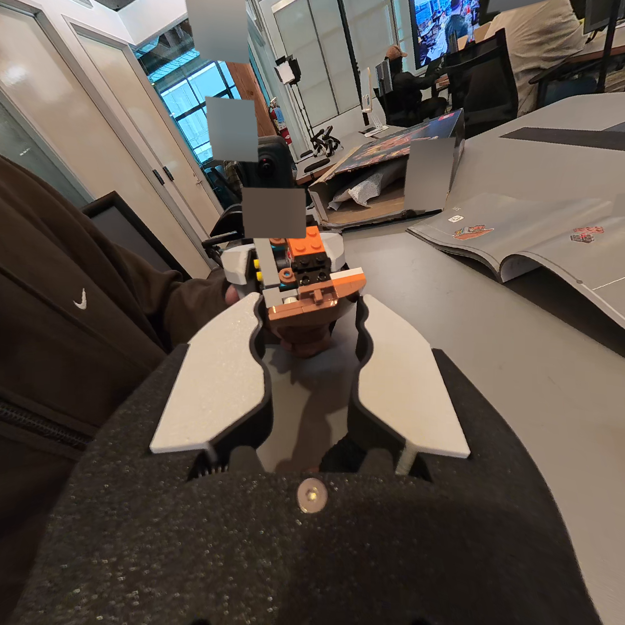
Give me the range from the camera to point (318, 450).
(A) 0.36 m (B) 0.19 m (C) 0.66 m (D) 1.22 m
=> B
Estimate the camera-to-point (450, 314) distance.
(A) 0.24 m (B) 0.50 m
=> A
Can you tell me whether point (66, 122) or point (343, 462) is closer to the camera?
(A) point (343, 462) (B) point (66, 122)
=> A
